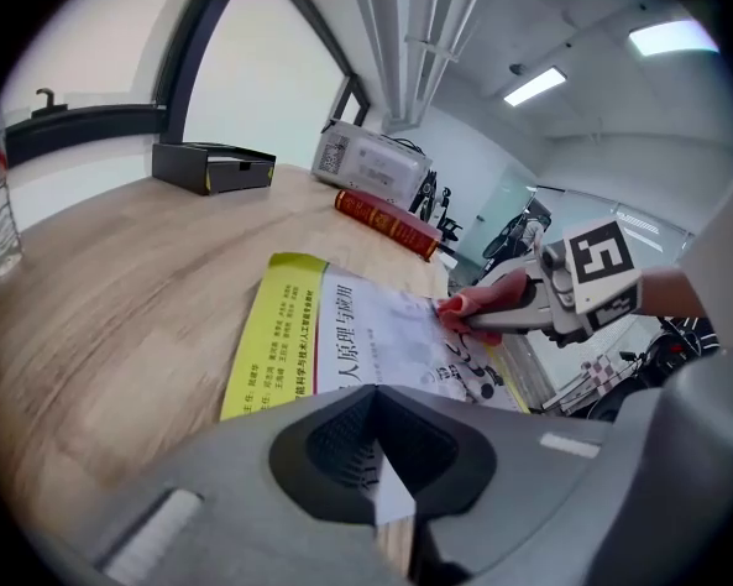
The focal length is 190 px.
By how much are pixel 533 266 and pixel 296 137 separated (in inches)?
74.80

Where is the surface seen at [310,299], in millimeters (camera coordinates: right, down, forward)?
(-45, 5, 148)

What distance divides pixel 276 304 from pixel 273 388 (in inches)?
2.40

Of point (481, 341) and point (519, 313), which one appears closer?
point (519, 313)

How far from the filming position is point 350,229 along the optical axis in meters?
0.38

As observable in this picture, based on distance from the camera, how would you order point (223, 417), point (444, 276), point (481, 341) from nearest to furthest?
1. point (223, 417)
2. point (481, 341)
3. point (444, 276)

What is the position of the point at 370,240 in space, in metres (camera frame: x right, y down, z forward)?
(0.007, -0.105, 0.365)

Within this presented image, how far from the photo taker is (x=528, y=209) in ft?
10.22

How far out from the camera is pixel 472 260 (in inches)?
157.19

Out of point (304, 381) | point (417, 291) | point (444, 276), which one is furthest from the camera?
point (444, 276)

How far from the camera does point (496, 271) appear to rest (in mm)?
211

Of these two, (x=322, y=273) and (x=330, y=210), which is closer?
(x=322, y=273)

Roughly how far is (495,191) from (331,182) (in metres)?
4.19

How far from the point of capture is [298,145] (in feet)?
4.55

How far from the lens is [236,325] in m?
0.12

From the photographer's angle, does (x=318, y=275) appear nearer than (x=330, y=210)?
Yes

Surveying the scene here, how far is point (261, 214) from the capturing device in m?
0.28

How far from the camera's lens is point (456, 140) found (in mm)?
2895

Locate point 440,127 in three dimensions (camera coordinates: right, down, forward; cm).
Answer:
(143.6, -329.7, 283.8)

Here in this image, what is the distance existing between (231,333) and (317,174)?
2.568 feet

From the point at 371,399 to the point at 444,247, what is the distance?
4379 mm

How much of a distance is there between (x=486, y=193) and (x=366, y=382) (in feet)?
15.12

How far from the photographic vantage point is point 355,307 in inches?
6.54
